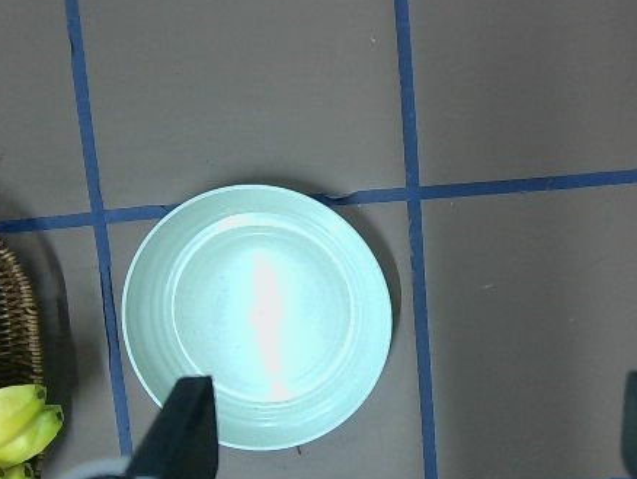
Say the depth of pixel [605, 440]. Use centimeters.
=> Approximately 50.8cm.
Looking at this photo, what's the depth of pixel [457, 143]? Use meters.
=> 0.487m.
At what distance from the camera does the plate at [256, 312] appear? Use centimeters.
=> 51.9cm.
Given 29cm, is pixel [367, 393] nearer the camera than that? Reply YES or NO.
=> NO
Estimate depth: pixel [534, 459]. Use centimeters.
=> 51.6cm from the camera.
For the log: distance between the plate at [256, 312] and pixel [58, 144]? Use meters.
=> I'd say 0.194m.
